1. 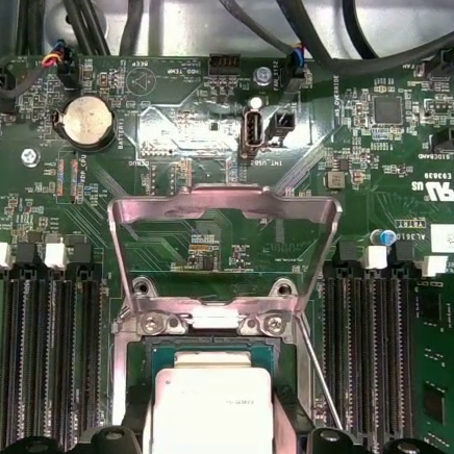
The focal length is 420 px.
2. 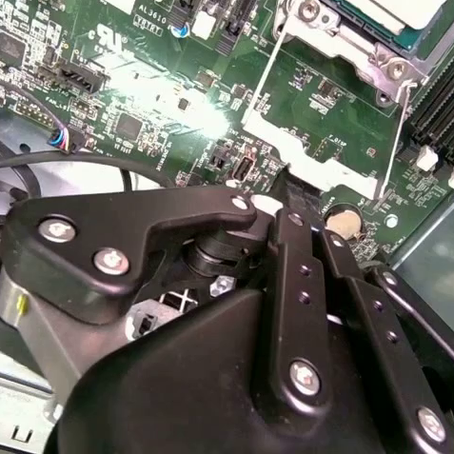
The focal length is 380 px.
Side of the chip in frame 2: left.
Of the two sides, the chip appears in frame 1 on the right.
